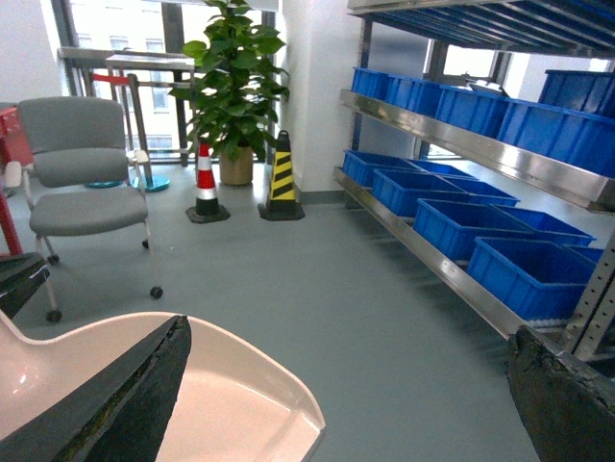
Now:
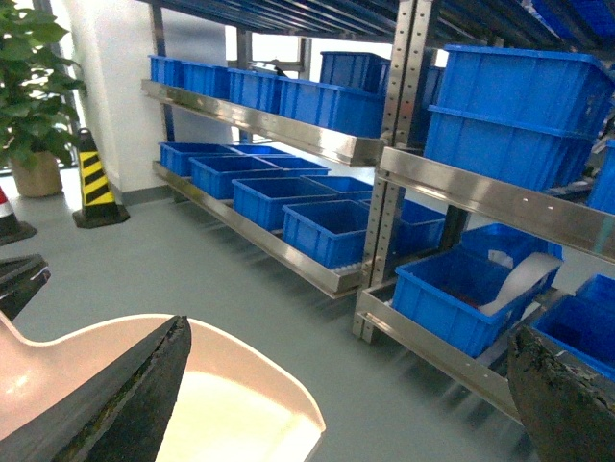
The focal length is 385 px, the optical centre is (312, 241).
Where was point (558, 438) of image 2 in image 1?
on the gripper
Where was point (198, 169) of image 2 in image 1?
[381, 182]
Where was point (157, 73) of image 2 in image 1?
[358, 85]
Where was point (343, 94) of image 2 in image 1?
[597, 125]
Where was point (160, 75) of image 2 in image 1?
[362, 87]
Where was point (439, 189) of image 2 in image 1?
out of view
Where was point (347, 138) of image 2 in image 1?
[593, 177]
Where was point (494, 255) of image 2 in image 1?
out of view
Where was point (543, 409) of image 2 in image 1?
on the gripper
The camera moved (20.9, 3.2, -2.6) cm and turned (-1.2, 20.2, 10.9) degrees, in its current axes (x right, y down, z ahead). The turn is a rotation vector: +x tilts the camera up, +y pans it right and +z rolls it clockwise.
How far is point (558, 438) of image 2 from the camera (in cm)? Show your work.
In image 1: it moves with the camera, so can't triangulate
Estimated depth ≈ 8.2 cm
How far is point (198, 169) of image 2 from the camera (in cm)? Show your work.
In image 1: (381, 182)
Lens distortion: small
Without the rotation = (381, 182) rotated by (1.2, -20.2, -10.9) degrees = (231, 174)
Shift in x = 231 − 198 = 33 px
Pixels from centre = 231 − 312 = -81 px
Depth = (focal length × move right − pixels from centre × move ahead) / shift = (385 × 20.9 − (-81) × (-2.6)) / 33 = (8046.5 − 210.6) / 33 = 7835.9 / 33 = 237.5 cm
